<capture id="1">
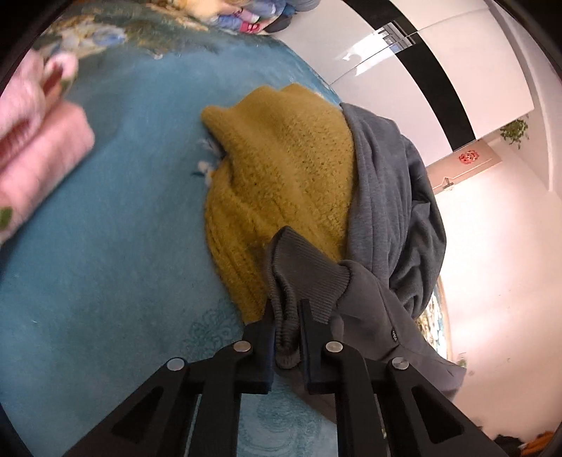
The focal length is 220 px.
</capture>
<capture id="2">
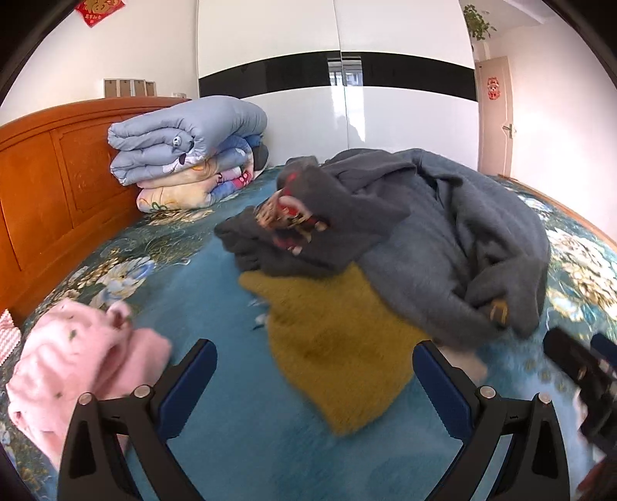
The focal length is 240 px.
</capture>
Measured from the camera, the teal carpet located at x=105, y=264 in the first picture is 10.2 centimetres away.
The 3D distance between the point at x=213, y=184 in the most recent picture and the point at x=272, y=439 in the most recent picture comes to 80.9 centimetres.
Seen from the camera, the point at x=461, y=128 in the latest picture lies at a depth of 115.4 centimetres.
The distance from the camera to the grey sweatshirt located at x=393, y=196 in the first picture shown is 23.1 centimetres.
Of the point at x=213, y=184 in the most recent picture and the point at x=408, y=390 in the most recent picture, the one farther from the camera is the point at x=213, y=184 in the most recent picture.
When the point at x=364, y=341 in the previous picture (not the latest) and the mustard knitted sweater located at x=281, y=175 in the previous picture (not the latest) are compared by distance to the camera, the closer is the point at x=364, y=341 in the previous picture (not the latest).
